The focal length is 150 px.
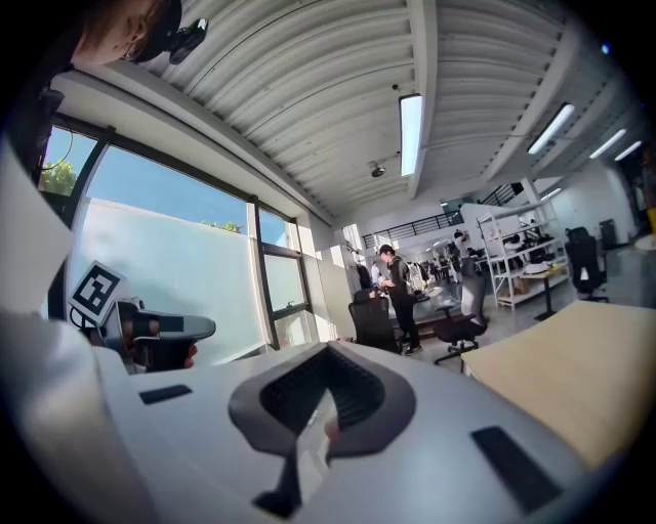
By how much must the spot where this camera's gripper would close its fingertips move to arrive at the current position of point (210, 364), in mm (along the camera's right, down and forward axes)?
(-943, 744, 786)

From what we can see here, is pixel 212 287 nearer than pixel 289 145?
Yes

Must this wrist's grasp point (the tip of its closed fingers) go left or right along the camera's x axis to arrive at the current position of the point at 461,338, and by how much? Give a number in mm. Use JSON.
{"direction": "right", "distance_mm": 1321}

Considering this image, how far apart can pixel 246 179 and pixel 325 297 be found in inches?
73.14

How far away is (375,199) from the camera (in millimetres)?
3001

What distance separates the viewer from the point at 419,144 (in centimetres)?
125.0

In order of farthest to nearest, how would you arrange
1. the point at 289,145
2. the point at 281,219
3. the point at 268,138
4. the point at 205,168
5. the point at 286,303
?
the point at 281,219, the point at 286,303, the point at 289,145, the point at 268,138, the point at 205,168

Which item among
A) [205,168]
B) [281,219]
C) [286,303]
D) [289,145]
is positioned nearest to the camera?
[205,168]

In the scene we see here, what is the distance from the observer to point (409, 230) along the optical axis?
5392mm

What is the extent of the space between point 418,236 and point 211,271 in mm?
6051

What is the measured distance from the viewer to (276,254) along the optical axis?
6.351 feet

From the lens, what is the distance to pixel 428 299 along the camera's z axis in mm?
3828

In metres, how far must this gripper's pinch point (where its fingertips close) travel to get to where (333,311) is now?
2.208

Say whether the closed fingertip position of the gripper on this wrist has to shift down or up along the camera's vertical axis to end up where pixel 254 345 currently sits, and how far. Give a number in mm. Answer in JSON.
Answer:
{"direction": "down", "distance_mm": 770}

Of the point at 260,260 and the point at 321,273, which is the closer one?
the point at 260,260

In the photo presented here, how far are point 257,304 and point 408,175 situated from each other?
9.857 ft

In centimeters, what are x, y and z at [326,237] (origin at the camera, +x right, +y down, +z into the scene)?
(-9.9, -51.4, 302.8)

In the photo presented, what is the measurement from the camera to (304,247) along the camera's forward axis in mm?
2468

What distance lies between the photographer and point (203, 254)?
3.597ft

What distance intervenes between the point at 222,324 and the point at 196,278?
1.473 feet

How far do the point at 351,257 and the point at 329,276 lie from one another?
0.612m

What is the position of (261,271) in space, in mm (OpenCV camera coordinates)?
(-752, 87, 1578)

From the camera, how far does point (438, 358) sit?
1.562 meters

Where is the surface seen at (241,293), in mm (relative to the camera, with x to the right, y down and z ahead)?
(-893, 293, 1385)

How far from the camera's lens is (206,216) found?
1182 mm

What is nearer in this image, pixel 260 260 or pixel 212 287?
pixel 212 287

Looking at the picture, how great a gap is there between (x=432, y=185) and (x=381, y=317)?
2.877 meters
